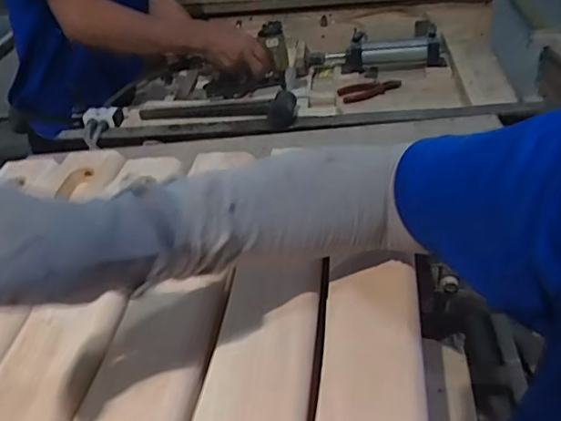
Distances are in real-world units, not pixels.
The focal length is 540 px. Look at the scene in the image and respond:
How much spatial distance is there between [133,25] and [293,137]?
42.4cm

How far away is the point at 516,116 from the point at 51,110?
3.223 feet

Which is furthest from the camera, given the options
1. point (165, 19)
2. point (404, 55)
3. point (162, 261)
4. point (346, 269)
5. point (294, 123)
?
point (404, 55)

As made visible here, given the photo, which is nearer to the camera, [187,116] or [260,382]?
[260,382]

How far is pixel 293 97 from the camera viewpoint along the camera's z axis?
3.611 ft

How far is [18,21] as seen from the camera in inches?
43.72

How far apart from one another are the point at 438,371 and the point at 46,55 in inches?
38.04

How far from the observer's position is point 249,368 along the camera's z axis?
360 millimetres

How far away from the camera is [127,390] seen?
35.4cm

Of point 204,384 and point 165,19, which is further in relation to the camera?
point 165,19

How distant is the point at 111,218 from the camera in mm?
255

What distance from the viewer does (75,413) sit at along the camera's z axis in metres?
0.349

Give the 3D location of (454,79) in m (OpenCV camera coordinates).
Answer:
(0.425, -0.319, 1.319)

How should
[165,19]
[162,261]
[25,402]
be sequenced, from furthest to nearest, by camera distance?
1. [165,19]
2. [25,402]
3. [162,261]

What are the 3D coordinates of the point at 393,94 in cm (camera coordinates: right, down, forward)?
(27.1, -27.7, 129.2)

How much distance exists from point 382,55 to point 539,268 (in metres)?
1.170

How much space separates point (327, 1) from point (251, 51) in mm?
454

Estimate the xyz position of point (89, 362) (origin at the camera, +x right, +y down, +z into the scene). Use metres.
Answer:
(-0.132, 0.105, 0.373)

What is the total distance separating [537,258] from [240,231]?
0.157m

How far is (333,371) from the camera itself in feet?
1.144

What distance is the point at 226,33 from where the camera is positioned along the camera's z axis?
1074 millimetres

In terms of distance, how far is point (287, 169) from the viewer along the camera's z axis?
325 millimetres

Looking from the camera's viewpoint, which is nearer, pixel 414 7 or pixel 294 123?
pixel 294 123
